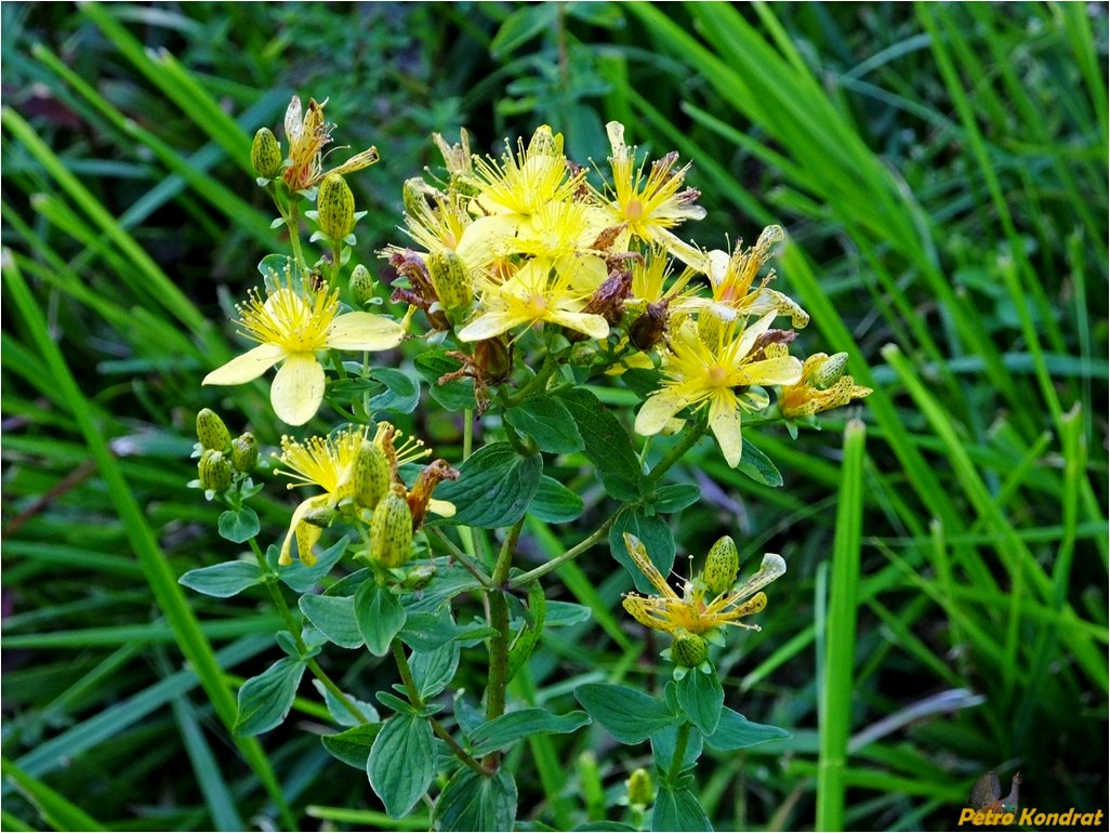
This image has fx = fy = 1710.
Please give distance of the green leaf near (523,727) from the seed capsule near (391,531). I need it in centimeters. No need to be exact.

4 cm

How far is the yellow petal near (247,366) from where the picture was taken? I need it in centimeters. No need to be exact.

21 cm

